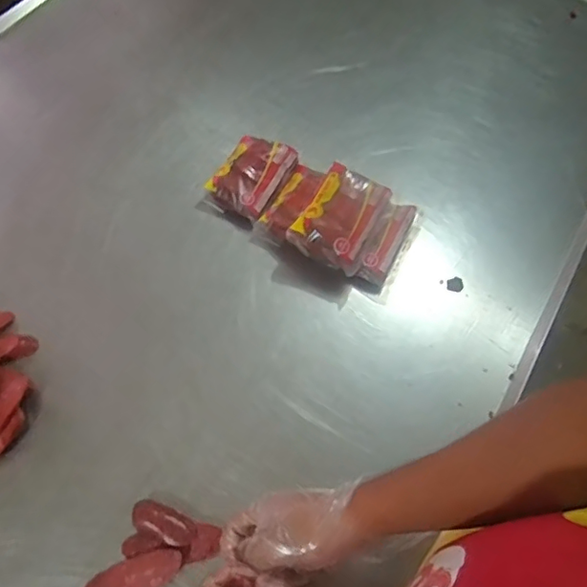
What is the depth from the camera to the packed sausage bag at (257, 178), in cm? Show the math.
Opposite edges: (274, 141), (225, 210)
Actual size parallel to the image plane ≈ 13.0 cm
Size in the image = √((274 − 225)² + (210 − 141)²) = 85 px
Focal length ≈ 560 px
Depth = focal length × actual size / size in the image = 560 × 13.0 / 85 = 85.6 cm
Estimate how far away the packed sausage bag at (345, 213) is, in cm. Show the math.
Opposite edges: (362, 175), (318, 261)
Actual size parallel to the image plane ≈ 13.6 cm
Size in the image = √((362 − 318)² + (261 − 175)²) = 97 px
Depth = focal length × actual size / size in the image = 560 × 13.6 / 97 = 78.5 cm
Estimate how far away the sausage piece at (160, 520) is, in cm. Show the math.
Opposite edges: (133, 507), (194, 537)
Actual size parallel to the image plane ≈ 7.7 cm
Size in the image = √((194 − 133)² + (537 − 507)²) = 68 px
Depth = focal length × actual size / size in the image = 560 × 7.7 / 68 = 63.4 cm
